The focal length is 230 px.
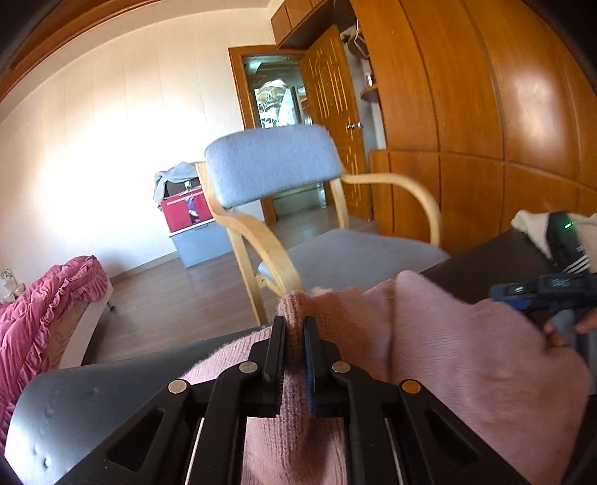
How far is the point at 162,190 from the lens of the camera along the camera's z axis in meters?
1.59

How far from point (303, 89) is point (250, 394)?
3.00 m

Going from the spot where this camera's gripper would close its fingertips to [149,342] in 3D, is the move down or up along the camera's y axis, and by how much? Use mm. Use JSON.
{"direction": "down", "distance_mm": 425}

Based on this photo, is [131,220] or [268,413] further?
[131,220]

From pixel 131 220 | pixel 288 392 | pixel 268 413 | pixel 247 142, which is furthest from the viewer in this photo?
pixel 131 220

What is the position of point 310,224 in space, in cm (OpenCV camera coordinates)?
(14.3, -31.3, 207.2)

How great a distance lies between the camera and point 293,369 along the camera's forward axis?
0.300 ft

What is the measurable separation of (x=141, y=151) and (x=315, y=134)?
1.83 metres

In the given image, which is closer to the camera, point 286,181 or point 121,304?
point 286,181

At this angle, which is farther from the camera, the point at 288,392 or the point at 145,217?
the point at 145,217

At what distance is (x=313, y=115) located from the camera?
2.21 metres

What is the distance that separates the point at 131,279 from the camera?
1806mm

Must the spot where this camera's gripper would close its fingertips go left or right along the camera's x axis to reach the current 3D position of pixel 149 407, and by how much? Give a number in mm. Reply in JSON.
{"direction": "left", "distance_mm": 41}

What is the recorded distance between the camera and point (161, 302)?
4.488ft

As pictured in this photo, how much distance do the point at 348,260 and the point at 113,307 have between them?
5.961 feet

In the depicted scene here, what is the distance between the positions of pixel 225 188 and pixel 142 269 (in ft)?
6.32

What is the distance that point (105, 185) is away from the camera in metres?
1.54

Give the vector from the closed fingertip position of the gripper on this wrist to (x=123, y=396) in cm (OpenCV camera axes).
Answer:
(-21.5, 13.8, 5.8)

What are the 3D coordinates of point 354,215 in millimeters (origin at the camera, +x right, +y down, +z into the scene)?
(562, -407, 2099)

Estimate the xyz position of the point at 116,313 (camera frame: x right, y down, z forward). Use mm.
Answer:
(-1331, 406, 1301)

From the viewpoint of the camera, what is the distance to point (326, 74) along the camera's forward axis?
5.464 feet

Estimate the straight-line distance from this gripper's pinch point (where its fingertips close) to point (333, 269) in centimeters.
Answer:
40.2

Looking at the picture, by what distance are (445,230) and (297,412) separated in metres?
1.26

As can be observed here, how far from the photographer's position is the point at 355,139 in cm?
176.0

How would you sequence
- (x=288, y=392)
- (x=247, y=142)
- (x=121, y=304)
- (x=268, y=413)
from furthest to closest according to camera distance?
(x=121, y=304), (x=247, y=142), (x=288, y=392), (x=268, y=413)

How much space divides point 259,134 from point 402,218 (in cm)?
108.7

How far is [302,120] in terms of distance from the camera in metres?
2.37
